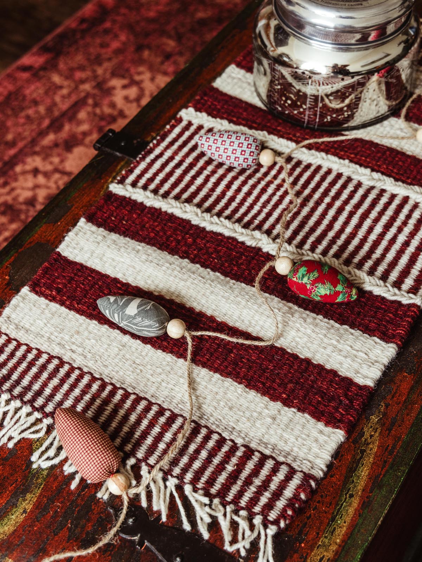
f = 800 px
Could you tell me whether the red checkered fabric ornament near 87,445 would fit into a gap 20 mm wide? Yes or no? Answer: No.
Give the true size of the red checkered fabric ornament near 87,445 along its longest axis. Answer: Looks like 71 mm.
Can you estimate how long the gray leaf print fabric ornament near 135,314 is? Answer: 67 mm or so.
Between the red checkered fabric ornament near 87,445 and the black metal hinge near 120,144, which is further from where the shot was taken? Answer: That would be the black metal hinge.
